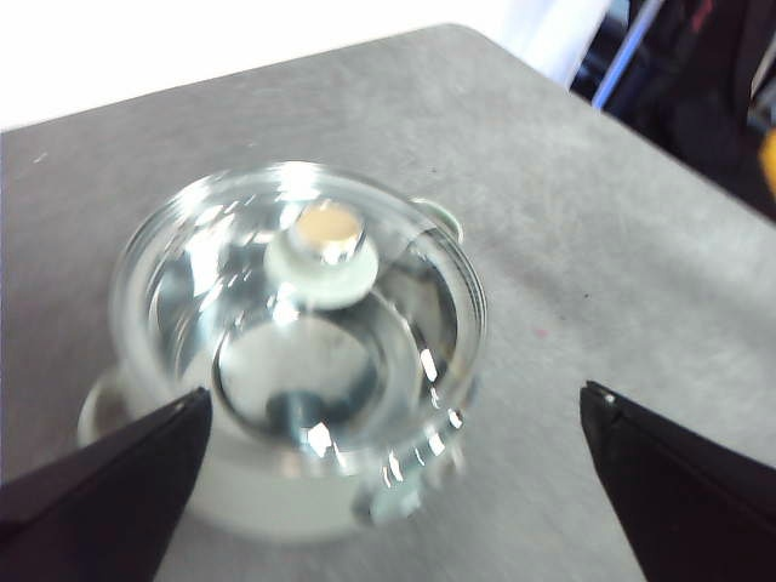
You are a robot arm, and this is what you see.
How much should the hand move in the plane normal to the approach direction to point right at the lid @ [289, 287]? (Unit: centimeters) left 6.4 / down 4.1
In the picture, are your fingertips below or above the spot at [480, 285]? below
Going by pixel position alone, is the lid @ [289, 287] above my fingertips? yes
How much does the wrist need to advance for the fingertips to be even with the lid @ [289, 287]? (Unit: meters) 0.194
